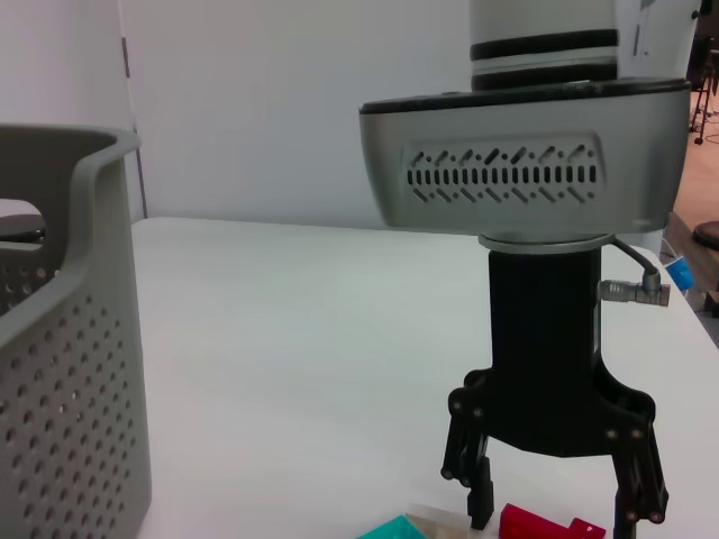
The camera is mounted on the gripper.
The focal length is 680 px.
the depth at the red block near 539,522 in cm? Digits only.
33.2
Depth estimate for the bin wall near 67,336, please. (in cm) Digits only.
25.2
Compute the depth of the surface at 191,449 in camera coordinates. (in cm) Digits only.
40.3
